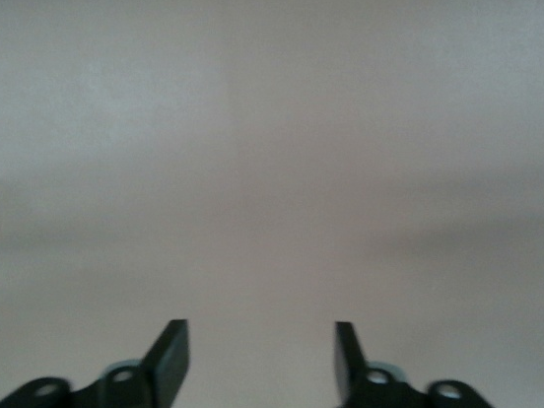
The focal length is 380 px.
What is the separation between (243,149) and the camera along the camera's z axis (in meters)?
0.562

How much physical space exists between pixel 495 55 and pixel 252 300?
0.508m

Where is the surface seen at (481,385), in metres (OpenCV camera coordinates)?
(0.354, 0.307, 0.625)

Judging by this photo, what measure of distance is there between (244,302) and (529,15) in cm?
58.6

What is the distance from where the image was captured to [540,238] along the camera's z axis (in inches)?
22.21

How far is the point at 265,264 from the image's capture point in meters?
0.600

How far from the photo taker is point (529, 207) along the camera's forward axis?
0.555 m

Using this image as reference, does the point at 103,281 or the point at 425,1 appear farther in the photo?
the point at 103,281

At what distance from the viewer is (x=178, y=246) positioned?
60.2 centimetres

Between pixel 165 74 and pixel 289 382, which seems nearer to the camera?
pixel 165 74

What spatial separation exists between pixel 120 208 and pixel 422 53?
49.7 centimetres

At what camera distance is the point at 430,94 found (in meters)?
0.530

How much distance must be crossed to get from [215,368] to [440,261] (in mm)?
408

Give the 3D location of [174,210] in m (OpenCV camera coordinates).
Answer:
(-0.148, 0.010, 0.589)

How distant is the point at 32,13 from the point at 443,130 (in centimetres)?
60.3

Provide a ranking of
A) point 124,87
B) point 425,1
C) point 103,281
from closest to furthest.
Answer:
point 425,1 → point 124,87 → point 103,281

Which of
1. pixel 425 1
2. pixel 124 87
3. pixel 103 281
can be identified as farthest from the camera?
pixel 103 281

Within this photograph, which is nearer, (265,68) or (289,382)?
(265,68)

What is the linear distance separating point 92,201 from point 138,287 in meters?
0.153

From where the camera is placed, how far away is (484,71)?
518 mm

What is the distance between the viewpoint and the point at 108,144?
0.573m

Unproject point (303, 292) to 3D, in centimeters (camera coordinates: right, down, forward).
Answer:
(5.0, 14.0, 60.6)

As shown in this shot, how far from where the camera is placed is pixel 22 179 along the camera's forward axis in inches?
23.35
